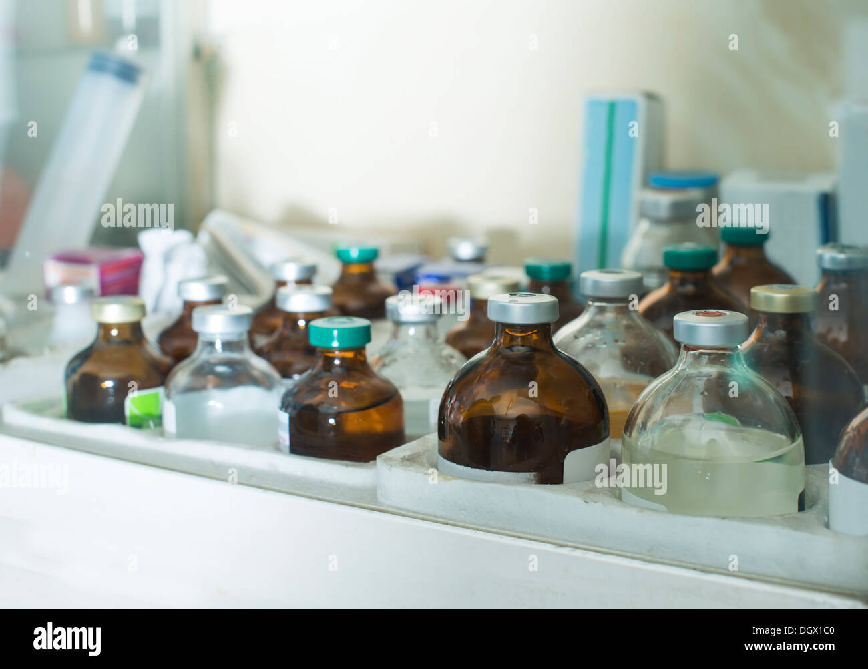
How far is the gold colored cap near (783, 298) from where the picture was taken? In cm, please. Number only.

44.5

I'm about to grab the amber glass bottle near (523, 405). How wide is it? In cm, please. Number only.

5.0

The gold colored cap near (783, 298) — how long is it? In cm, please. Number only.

2.1

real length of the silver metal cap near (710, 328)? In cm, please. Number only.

2.2

